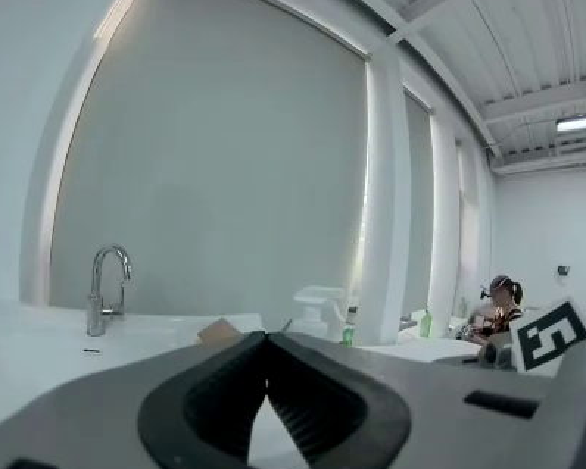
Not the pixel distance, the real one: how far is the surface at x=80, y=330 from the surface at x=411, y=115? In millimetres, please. 2590mm
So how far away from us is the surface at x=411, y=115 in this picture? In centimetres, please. 182.8cm
